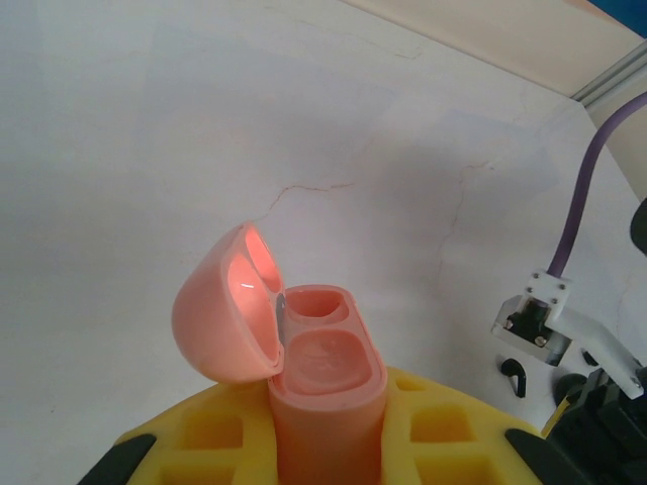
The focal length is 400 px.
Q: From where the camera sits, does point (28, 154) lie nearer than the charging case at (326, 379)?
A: no
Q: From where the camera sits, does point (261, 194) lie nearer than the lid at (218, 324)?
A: no
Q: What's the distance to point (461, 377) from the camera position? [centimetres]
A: 31.3 centimetres
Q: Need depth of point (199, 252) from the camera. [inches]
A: 10.0 inches
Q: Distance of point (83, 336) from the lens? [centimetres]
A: 20.2 centimetres
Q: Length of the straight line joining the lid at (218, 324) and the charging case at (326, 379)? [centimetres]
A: 2.3 centimetres
